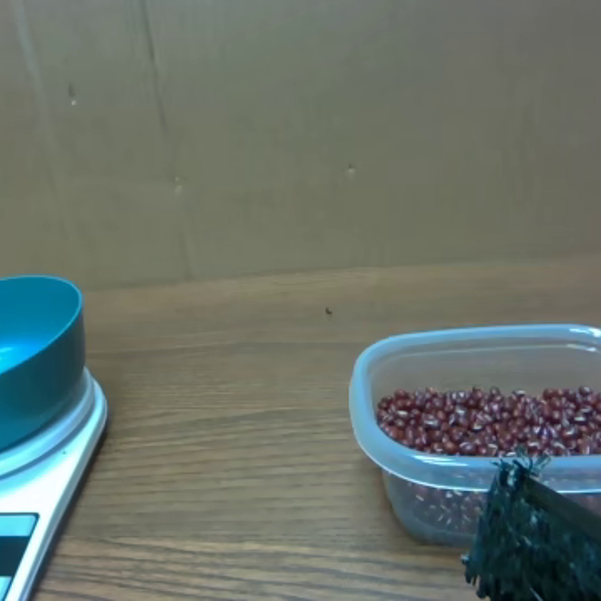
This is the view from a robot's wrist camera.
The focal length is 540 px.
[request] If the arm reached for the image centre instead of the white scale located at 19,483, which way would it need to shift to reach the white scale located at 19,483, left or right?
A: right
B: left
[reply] B
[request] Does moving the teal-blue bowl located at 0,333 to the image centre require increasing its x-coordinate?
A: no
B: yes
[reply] B
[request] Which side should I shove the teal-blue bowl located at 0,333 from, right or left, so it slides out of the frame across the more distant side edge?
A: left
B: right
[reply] A
